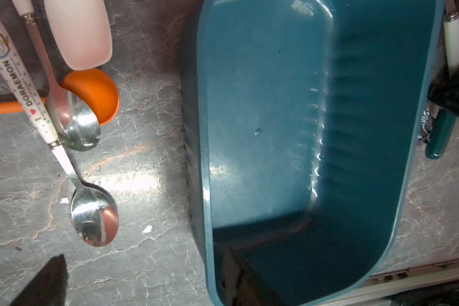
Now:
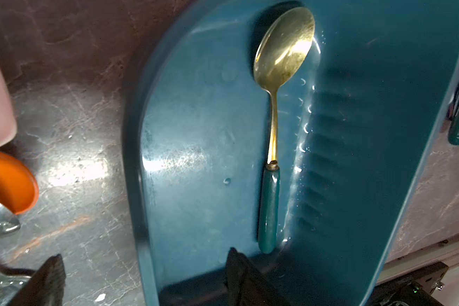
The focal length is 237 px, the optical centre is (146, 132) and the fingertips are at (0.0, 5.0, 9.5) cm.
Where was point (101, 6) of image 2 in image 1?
out of view
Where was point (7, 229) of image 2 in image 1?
[86, 145]
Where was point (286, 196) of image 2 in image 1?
[311, 155]
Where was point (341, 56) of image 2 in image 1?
[349, 24]
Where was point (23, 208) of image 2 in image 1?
[107, 119]
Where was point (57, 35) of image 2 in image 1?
out of view
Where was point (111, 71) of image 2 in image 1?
[173, 27]
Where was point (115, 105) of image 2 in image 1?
[173, 53]
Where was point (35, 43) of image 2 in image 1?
[126, 2]
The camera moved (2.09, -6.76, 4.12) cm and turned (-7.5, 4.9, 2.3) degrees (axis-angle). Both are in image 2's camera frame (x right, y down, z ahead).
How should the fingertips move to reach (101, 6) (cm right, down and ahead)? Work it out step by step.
Same point in image 1: out of view, so can't triangulate
Estimated depth ≈ 11.6 cm
Right of the camera ≈ -2.2 cm
Down from the camera ≈ -5.8 cm
Offset = (right, down, depth) − fingertips = (-2.2, -5.8, 11.6) − (0.0, 5.0, 9.5) = (-2.2, -10.8, 2.1) cm
Between the fingers? no
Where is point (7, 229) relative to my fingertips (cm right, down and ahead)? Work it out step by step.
Same point in image 1: (86, 145)
Lens distortion: small
With the camera's turn undone = (86, 145) rotated by (7.5, -4.9, -2.3) degrees = (64, 117)
Disparity in y = 117 − 229 = -112 px
Pixels from centre = 117 − 132 = -15 px
Depth = (focal length × move down − pixels from centre × move ahead) ÷ disparity = (237 × (-6.76) − (-15) × 4.12) ÷ (-112) = (-1602.12 − (-61.8)) ÷ (-112) = -1540.32 ÷ (-112) = 13.8 cm
Right of the camera ≈ -8.2 cm
Down from the camera ≈ 5.3 cm
Offset = (right, down, depth) − fingertips = (-8.2, 5.3, 13.8) − (0.0, 5.0, 9.5) = (-8.2, 0.3, 4.3) cm
Between the fingers? no
